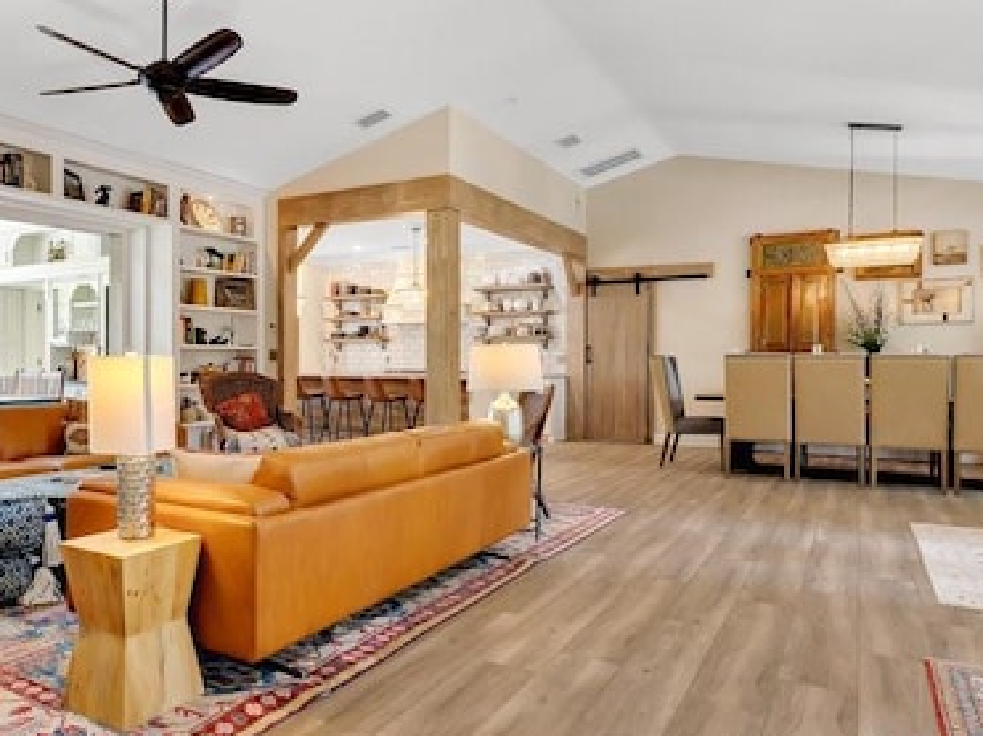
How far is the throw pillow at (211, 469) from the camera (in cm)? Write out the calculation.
Edges: (171, 463), (258, 468)
Actual size ≈ 32.0 cm
Size in the image = √((258 − 171)² + (468 − 463)²) = 87 px
Focal length ≈ 780 px
Depth = focal length × actual size / size in the image = 780 × 32.0 / 87 = 286.9 cm
